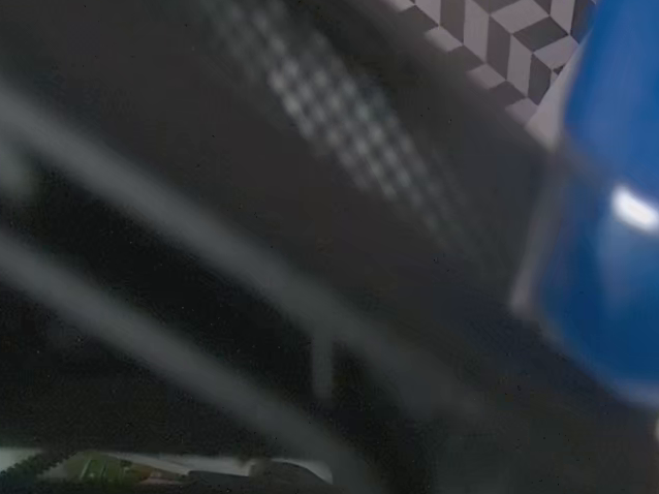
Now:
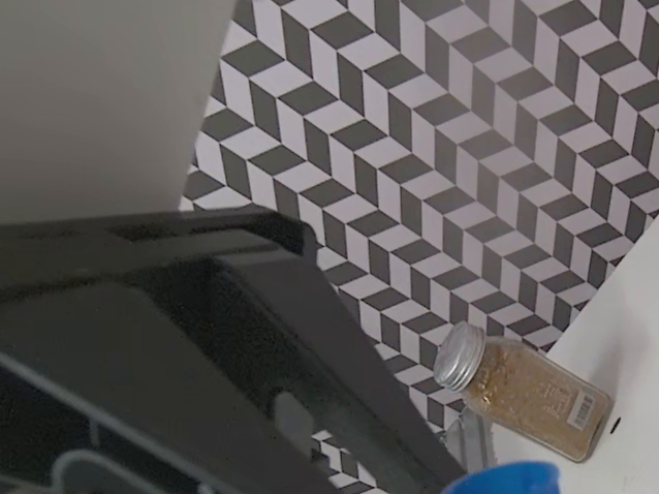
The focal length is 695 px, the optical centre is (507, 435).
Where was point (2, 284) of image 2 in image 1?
moved
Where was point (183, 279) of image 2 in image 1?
moved
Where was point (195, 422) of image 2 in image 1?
moved
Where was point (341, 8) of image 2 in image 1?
out of view
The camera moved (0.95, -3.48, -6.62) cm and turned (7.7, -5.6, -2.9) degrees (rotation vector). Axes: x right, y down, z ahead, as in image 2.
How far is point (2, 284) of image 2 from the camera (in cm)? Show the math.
Match in image 1: it moved, so can't triangulate
Depth ~ 9.1 cm
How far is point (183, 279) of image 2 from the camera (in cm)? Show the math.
Match in image 1: it moved, so can't triangulate
Depth ~ 11.3 cm
